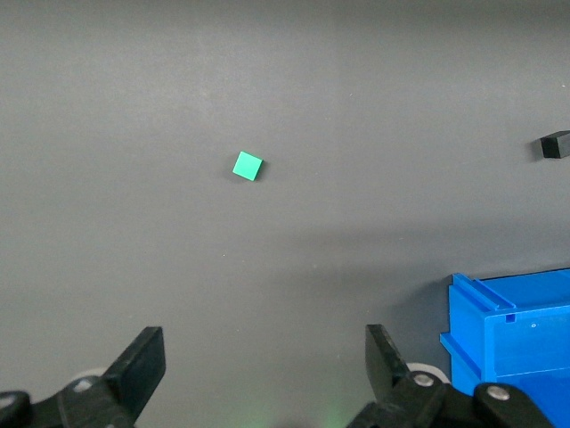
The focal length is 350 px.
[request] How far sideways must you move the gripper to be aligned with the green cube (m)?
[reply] About 0.052 m left, I think.
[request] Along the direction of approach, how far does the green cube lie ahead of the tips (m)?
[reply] The green cube is 0.386 m ahead.
